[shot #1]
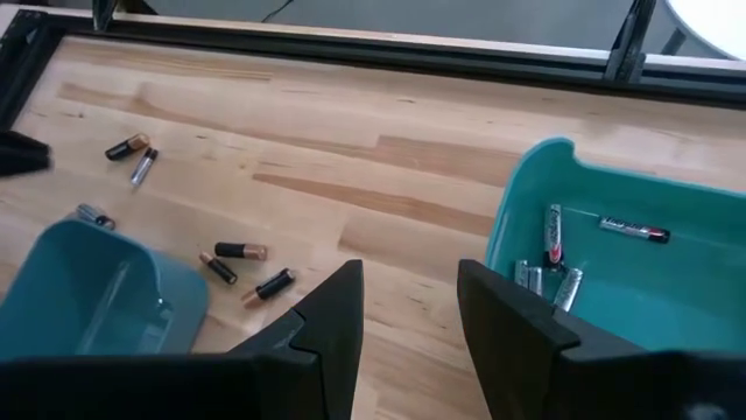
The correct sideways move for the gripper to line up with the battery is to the right.
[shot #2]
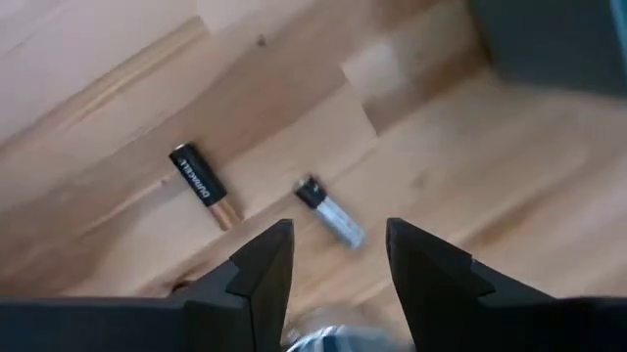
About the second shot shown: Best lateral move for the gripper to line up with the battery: left.
